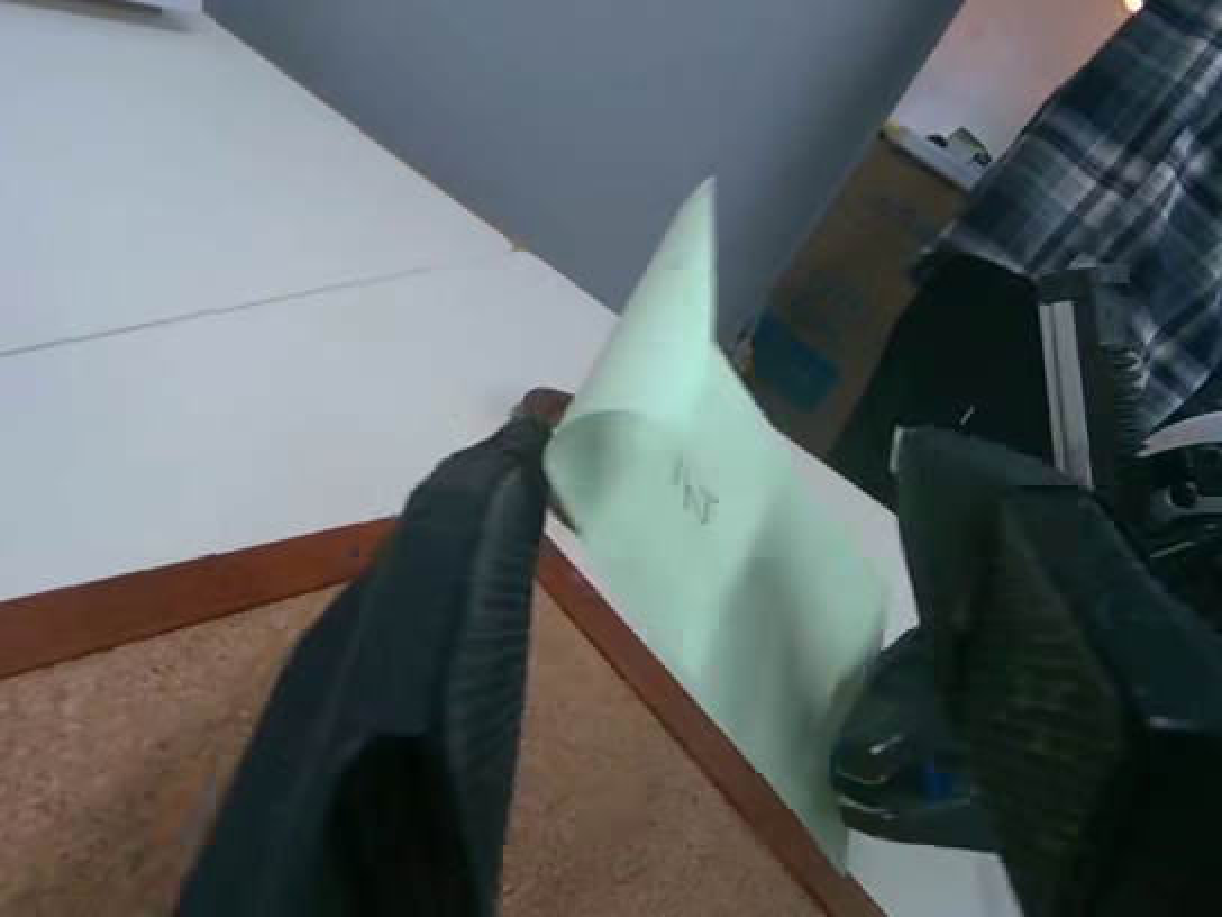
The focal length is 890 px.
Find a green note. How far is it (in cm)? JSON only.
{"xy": [726, 515], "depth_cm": 12.0}
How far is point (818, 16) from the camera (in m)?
0.851
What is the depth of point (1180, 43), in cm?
81.3
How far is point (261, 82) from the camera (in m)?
0.612
